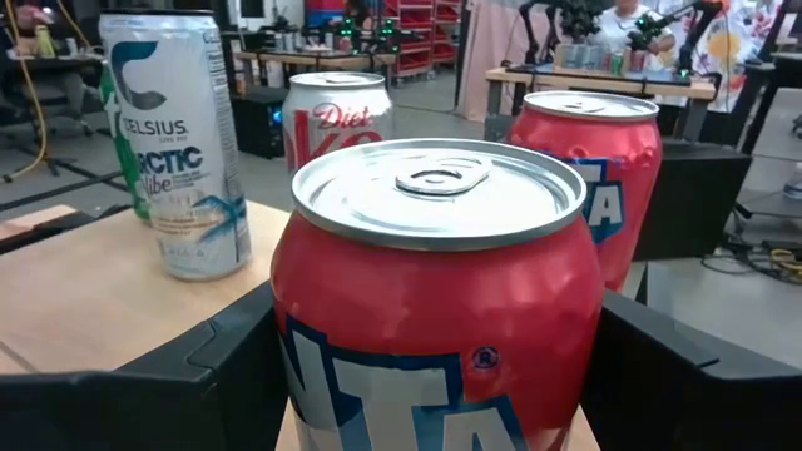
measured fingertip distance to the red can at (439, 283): 53 mm
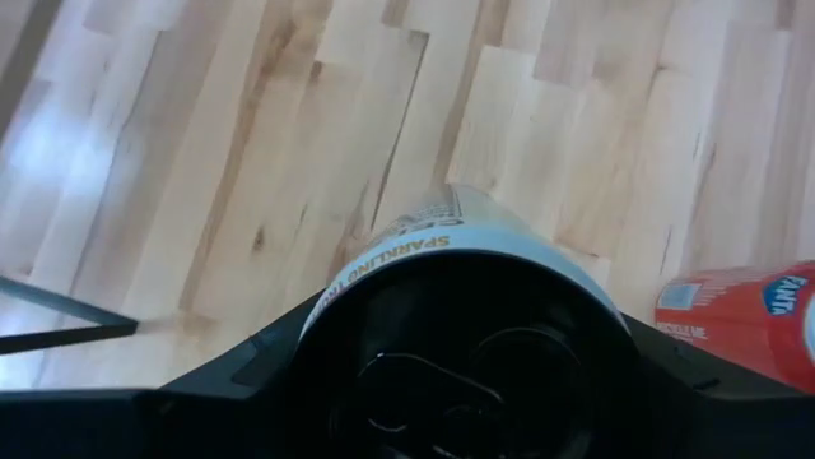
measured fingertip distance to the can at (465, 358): 41 mm
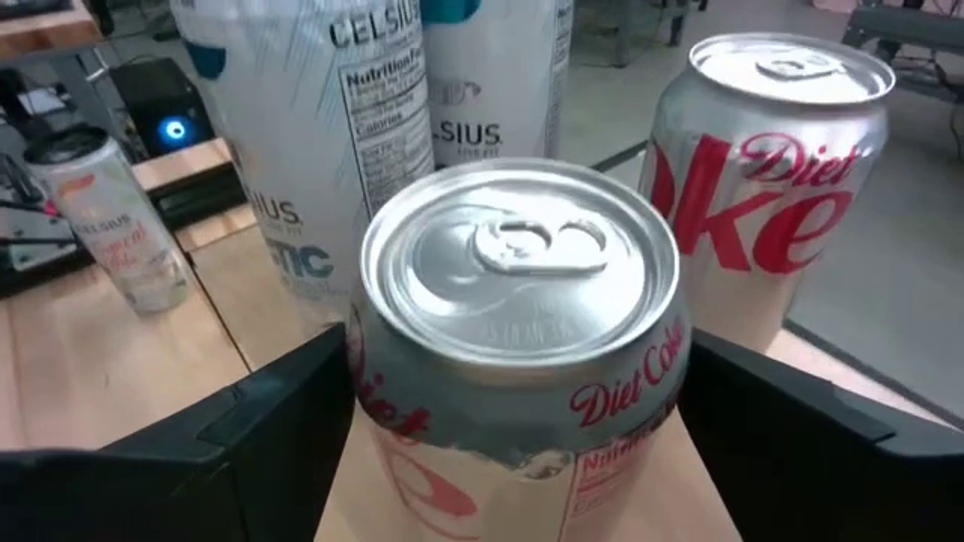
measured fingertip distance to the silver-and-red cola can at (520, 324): 38 mm
